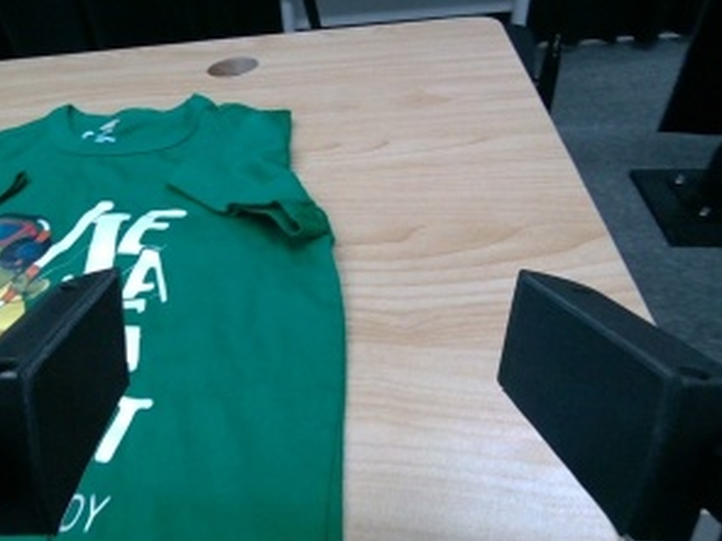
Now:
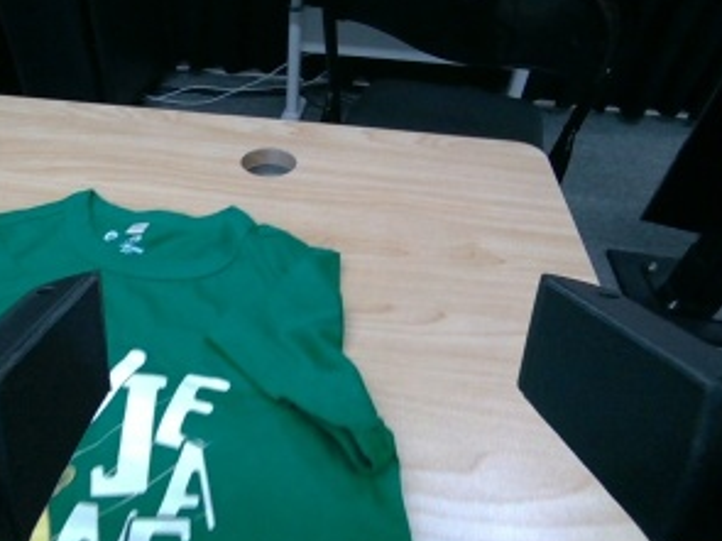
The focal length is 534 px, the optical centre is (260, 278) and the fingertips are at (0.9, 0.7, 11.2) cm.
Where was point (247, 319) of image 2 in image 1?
[203, 165]
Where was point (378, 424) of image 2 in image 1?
[308, 202]
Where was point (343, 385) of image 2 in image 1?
[280, 183]
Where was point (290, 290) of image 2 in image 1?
[242, 140]
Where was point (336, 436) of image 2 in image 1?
[270, 215]
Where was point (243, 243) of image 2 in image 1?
[202, 117]
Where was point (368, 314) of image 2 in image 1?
[316, 151]
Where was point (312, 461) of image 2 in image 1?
[255, 248]
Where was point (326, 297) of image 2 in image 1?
[273, 137]
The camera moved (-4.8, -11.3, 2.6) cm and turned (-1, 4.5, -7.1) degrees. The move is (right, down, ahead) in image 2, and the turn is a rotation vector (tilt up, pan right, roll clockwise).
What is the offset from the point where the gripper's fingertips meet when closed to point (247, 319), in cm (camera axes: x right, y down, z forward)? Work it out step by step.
Match in image 1: (203, 165)
Lens distortion: small
With the camera's turn undone = (203, 165) rotated by (1, -4.5, 7.1) degrees = (175, 145)
Parallax in y = 145 - 319 = -174 px
Pixels from centre = 145 - 278 = -133 px
Depth = (focal length * move down - pixels from centre * move ahead) / parallax = (534 * (-11.3) - (-133) * 2.6) / (-174) = (-6034.2 - (-345.8)) / (-174) = -5688.4 / (-174) = 32.7 cm
Right of the camera = (x - centre x) * depth / focal length = (247 - 260) * 32.7 / 534 = -0.8 cm
Down from the camera = (y - centre y) * depth / focal length = (319 - 278) * 32.7 / 534 = 2.5 cm
From the fingertips = (right, down, depth) - fingertips = (-0.8, 2.5, 32.7) - (0.9, 0.7, 11.2) = (-1.7, 1.8, 21.5) cm
Between the fingers? no
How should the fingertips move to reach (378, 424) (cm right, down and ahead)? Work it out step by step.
Match in image 1: (308, 202)
Lens distortion: small
With the camera's turn undone = (308, 202) rotated by (1, -4.5, 7.1) degrees = (276, 197)
Parallax in y = 197 - 424 = -227 px
Pixels from centre = 197 - 278 = -81 px
Depth = (focal length * move down - pixels from centre * move ahead) / parallax = (534 * (-11.3) - (-81) * 2.6) / (-227) = (-6034.2 - (-210.6)) / (-227) = -5823.6 / (-227) = 25.7 cm
Right of the camera = (x - centre x) * depth / focal length = (378 - 260) * 25.7 / 534 = 5.7 cm
Down from the camera = (y - centre y) * depth / focal length = (424 - 278) * 25.7 / 534 = 7.0 cm
From the fingertips = (right, down, depth) - fingertips = (5.7, 7.0, 25.7) - (0.9, 0.7, 11.2) = (4.8, 6.3, 14.5) cm
Between the fingers? no
